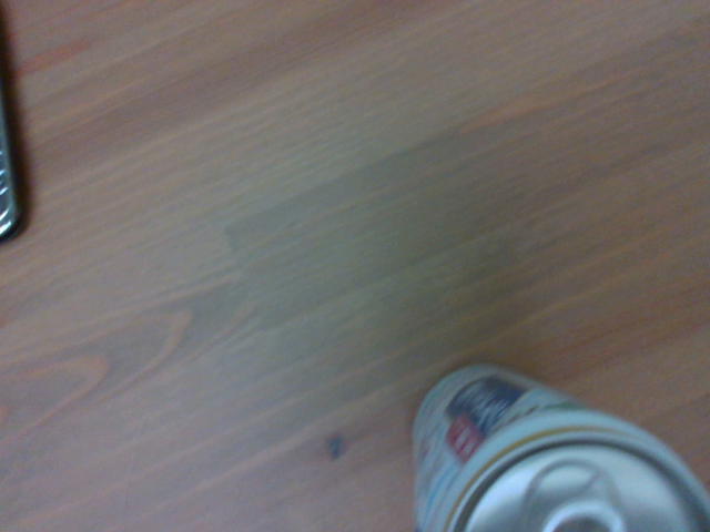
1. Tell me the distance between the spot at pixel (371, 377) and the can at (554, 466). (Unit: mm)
Roughly 142 millimeters.
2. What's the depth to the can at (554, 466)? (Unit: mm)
About 153 millimeters.
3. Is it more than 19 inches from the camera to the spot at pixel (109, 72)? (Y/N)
N.
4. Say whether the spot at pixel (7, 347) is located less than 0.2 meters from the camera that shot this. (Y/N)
N.
